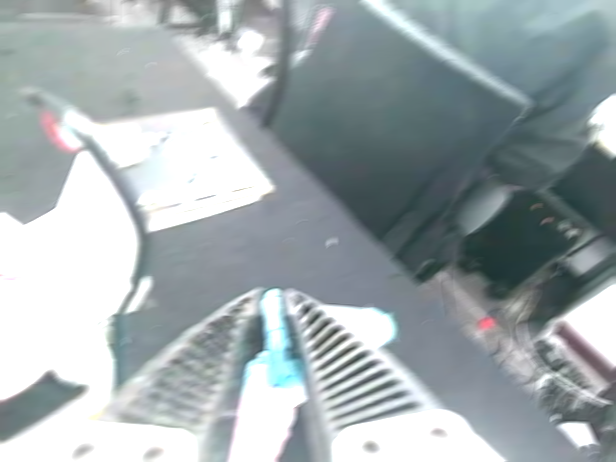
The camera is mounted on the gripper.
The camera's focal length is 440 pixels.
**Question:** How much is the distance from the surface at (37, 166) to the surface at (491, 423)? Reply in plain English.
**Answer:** My estimate is 19.0 inches.

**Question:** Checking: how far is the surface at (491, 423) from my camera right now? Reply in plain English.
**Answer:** I'd say 15.8 inches.

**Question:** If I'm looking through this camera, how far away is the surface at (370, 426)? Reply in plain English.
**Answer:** The depth is 3.0 inches.

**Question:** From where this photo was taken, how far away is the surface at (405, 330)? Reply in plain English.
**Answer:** Approximately 17.2 inches.

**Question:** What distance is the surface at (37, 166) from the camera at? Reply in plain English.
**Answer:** Roughly 16.2 inches.

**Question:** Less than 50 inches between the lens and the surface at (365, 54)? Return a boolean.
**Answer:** true

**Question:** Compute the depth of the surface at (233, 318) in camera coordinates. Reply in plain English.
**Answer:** The surface at (233, 318) sits about 4.5 inches away.

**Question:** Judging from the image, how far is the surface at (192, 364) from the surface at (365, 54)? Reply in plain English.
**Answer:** I get 21.9 inches.

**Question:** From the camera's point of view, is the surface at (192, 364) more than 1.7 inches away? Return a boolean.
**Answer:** true

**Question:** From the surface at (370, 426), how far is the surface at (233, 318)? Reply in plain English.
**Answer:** The distance is about 1.9 inches.

